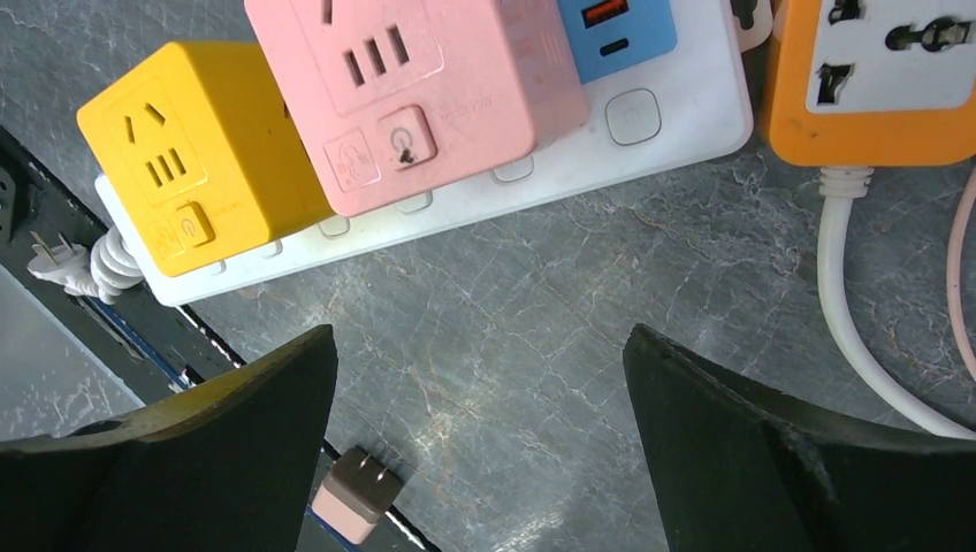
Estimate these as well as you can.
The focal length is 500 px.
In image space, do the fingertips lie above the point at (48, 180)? No.
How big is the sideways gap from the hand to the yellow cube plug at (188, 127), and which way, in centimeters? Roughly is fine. It comes to 8 cm left.
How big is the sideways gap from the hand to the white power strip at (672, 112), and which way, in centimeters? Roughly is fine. It comes to 6 cm right.
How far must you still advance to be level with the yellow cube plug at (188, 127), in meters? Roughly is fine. I'd say 0.04 m.
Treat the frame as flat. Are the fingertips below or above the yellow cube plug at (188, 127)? The fingertips appear below the yellow cube plug at (188, 127) in the frame.
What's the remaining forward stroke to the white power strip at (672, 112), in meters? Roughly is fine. Around 0.05 m to go.
